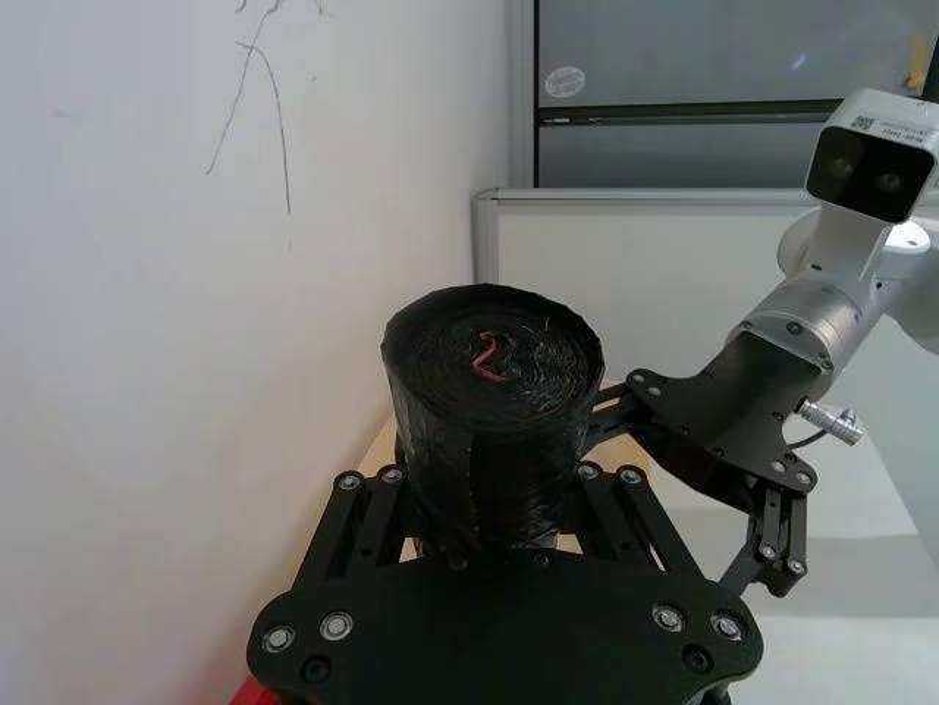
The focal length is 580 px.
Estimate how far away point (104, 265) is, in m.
0.278
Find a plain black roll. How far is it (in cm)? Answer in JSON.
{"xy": [493, 367], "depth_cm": 13.0}
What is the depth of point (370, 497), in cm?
15.2
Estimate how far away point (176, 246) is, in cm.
32.3
